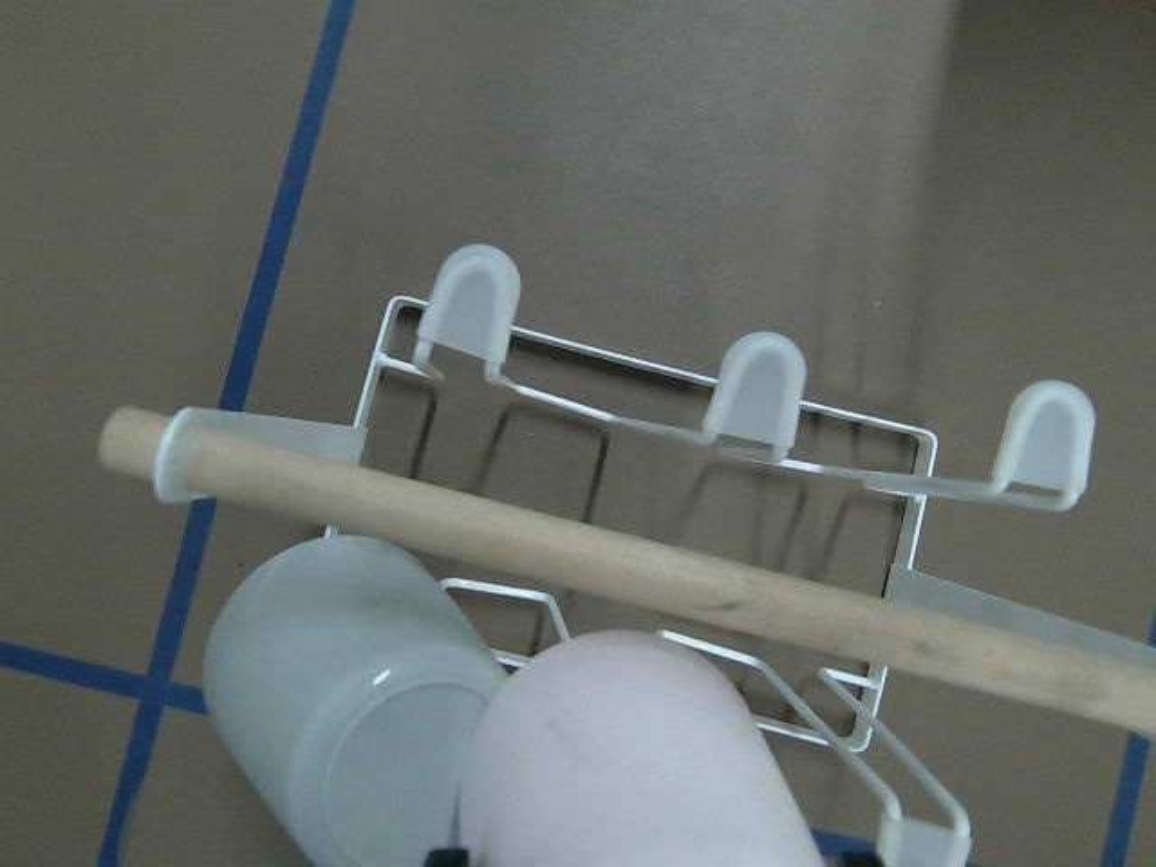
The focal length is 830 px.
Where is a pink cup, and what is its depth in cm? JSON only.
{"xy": [634, 757], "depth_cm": 14.4}
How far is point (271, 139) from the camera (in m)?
0.344
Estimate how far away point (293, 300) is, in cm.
34.2
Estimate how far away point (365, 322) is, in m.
0.342
